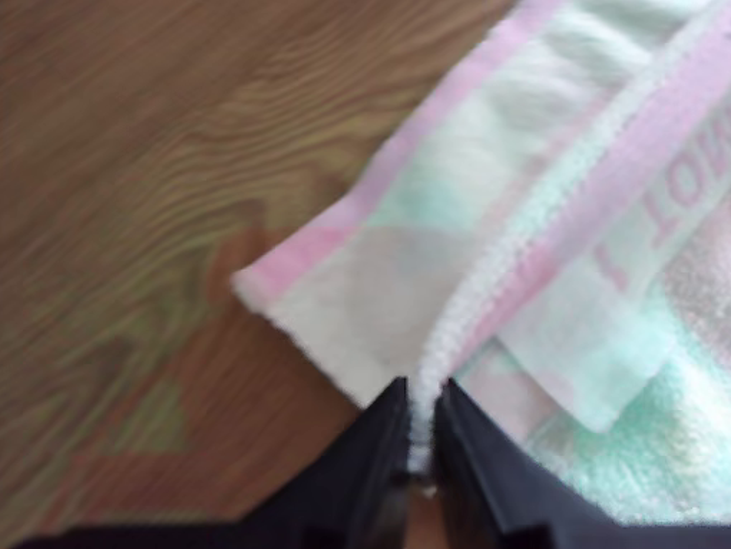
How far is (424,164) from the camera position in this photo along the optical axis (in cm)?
22.4

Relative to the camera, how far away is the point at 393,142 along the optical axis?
0.746 feet

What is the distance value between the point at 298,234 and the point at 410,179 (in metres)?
0.043

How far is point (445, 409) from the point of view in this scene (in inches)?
4.49

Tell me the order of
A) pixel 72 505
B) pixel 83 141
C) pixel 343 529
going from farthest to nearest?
pixel 83 141 → pixel 72 505 → pixel 343 529

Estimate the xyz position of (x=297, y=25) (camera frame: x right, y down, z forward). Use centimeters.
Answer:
(-2.6, -9.5, 24.7)

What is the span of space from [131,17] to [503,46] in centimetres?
14.5

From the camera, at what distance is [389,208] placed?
0.221 meters

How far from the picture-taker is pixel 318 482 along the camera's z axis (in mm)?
91

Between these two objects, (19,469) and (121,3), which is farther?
(121,3)

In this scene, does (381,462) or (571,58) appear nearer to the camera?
(381,462)

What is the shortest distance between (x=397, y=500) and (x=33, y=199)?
0.191 metres

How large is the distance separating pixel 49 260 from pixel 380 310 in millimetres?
117

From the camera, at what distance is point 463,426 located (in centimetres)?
10.6

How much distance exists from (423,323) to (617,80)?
110 mm

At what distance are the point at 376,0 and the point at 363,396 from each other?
0.149 metres

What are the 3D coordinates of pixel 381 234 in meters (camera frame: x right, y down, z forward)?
(0.006, -0.014, 0.218)

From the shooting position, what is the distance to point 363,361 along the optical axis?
206mm

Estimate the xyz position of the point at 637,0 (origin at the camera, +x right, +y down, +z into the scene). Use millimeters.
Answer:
(99, -100, 231)

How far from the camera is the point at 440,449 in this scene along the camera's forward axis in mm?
114

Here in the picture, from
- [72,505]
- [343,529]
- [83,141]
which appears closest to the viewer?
[343,529]

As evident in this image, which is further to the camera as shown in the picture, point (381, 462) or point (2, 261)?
point (2, 261)

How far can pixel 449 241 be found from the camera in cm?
21.4
